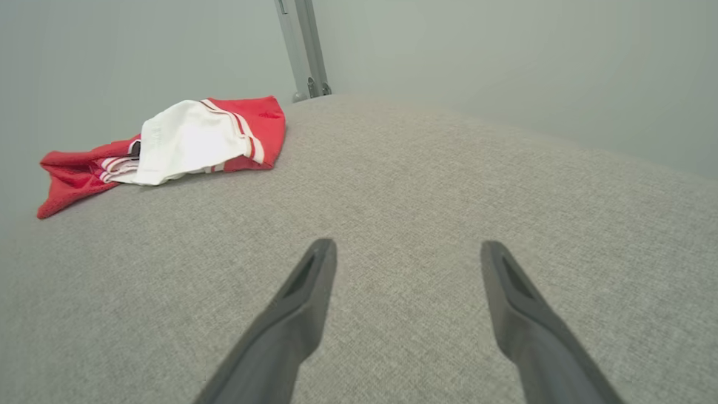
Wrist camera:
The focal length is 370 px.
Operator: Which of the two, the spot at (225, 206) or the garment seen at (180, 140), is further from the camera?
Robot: The garment seen at (180, 140) is deeper.
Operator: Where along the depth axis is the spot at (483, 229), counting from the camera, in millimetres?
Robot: Estimated at 222 mm.
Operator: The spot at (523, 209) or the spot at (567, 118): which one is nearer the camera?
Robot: The spot at (523, 209) sits closer.
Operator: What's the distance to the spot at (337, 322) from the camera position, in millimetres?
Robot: 186 mm.
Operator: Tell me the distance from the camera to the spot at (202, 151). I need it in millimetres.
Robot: Close to 365 mm.
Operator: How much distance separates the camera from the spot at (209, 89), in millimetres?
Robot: The depth is 874 mm.
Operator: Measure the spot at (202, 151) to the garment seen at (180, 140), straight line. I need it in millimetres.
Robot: My estimate is 38 mm.
